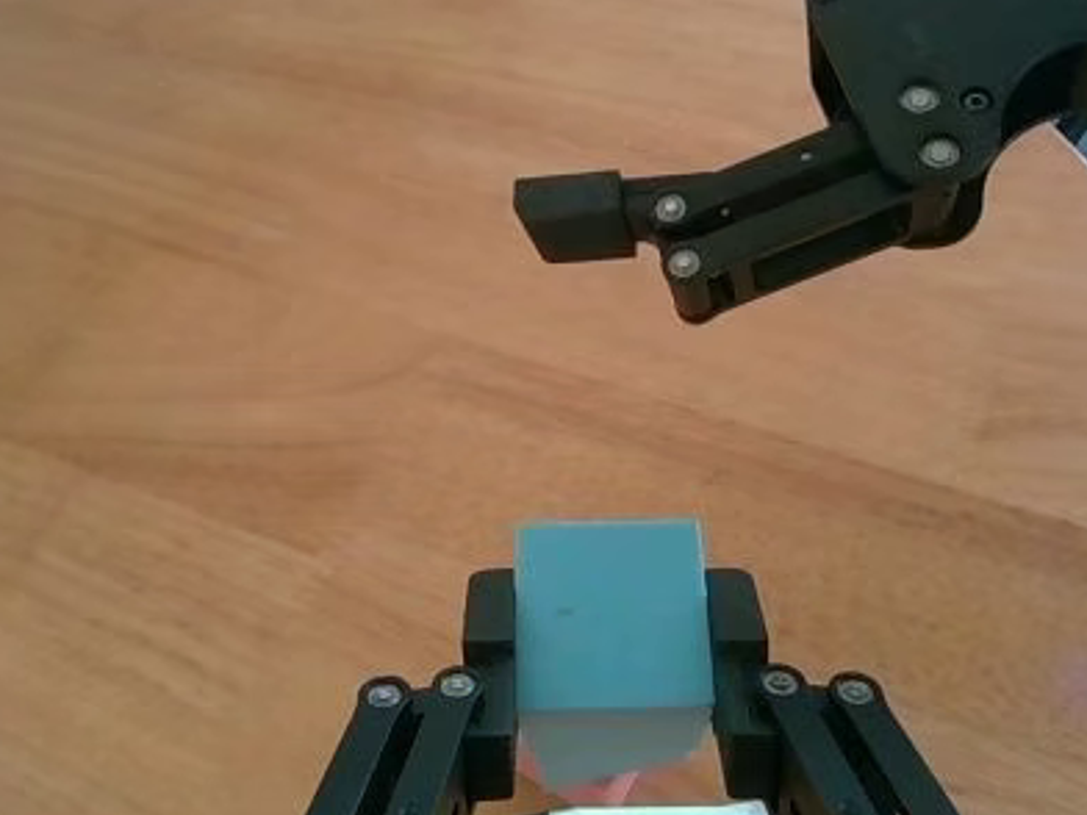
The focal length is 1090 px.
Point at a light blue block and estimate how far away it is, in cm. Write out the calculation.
Pixel: (608, 591)
Edges: (516, 654), (708, 651)
Span in pixels = √((708 - 516)² + (654 - 651)²) = 192 px
Real span ≈ 2.8 cm
Distance from the camera = focal length × real span / span in pixels = 1090 × 2.8 / 192 = 15.9 cm
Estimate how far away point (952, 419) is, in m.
0.293
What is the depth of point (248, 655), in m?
0.264
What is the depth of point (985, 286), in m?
0.319
